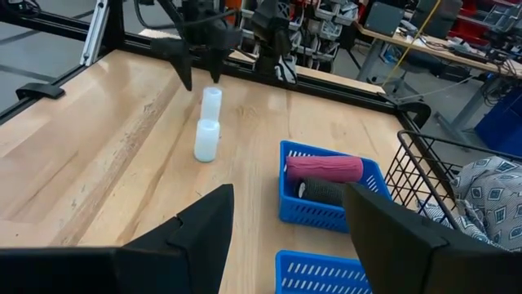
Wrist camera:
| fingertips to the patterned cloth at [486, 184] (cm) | 37.0 |
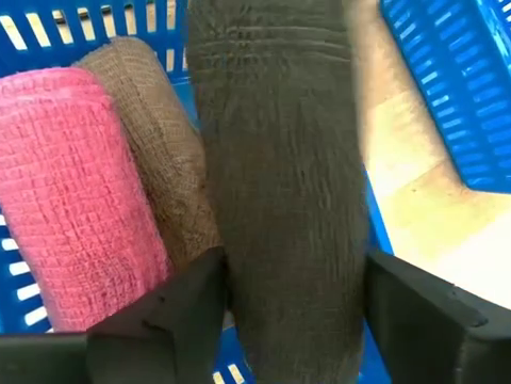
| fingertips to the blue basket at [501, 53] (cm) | 12.4 |
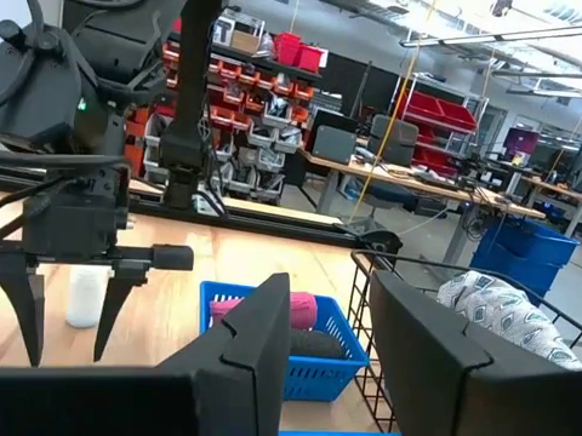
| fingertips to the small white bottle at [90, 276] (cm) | 33.8 |
